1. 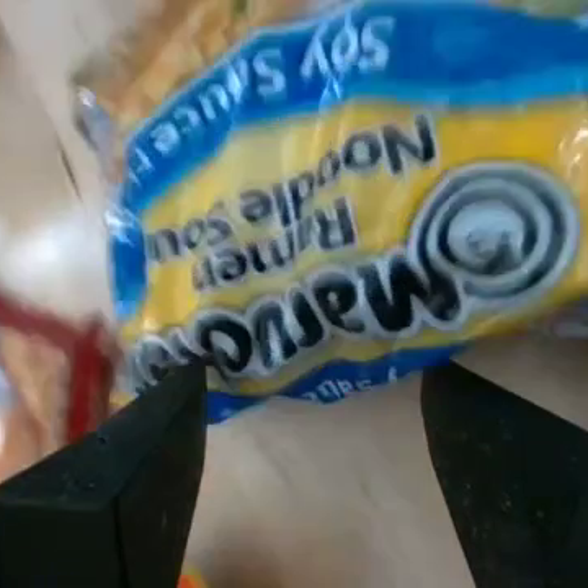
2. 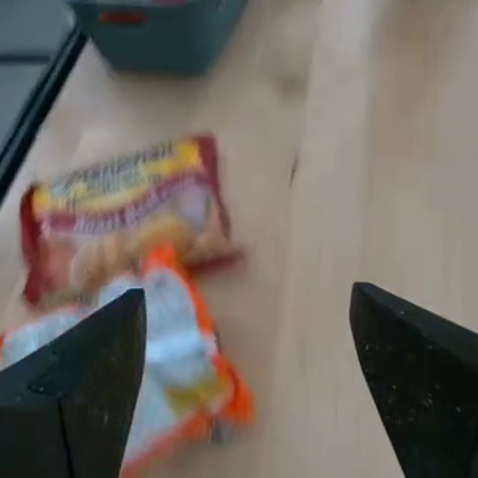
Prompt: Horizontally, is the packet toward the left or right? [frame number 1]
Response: right

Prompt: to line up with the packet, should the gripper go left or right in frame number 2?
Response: left

